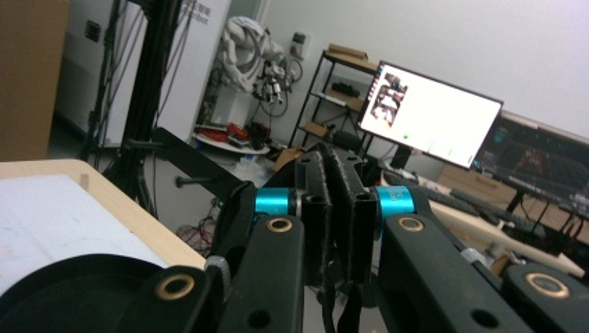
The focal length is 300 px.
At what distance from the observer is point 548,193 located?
4.587 feet

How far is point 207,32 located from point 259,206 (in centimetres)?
229.7

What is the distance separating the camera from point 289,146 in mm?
3234

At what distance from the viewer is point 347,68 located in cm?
320.1

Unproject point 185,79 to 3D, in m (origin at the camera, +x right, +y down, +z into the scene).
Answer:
(-0.759, -0.600, 2.099)

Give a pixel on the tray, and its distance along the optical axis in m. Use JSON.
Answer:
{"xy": [61, 292], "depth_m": 0.304}

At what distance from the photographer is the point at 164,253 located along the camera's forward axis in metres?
0.444

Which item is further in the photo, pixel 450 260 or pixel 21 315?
pixel 21 315

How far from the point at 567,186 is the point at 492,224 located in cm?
42.3

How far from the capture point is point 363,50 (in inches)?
118.70

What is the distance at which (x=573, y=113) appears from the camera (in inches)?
89.72

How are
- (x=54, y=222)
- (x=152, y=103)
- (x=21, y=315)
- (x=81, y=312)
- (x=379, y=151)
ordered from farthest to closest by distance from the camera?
1. (x=379, y=151)
2. (x=152, y=103)
3. (x=54, y=222)
4. (x=81, y=312)
5. (x=21, y=315)

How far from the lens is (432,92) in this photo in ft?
4.836

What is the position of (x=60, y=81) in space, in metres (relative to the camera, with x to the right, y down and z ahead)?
(-1.545, -0.560, 1.978)

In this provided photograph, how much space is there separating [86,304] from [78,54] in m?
2.110

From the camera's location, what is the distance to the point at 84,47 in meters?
1.837

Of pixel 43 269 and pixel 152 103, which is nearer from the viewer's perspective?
pixel 43 269

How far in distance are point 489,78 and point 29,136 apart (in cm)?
319.9
